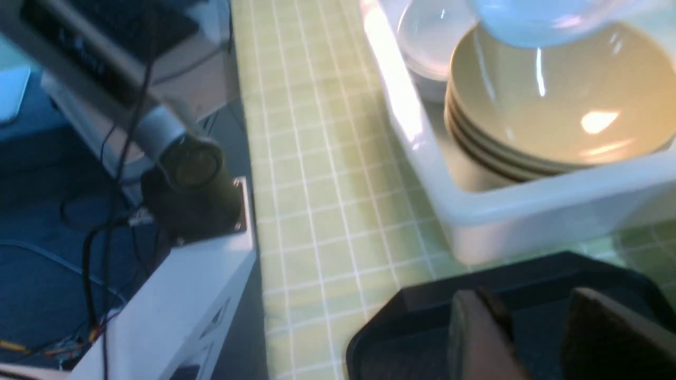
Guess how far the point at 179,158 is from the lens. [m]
0.483 m
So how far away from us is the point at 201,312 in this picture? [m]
0.570 m
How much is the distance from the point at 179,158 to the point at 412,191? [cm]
26.9 cm
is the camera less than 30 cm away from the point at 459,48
No
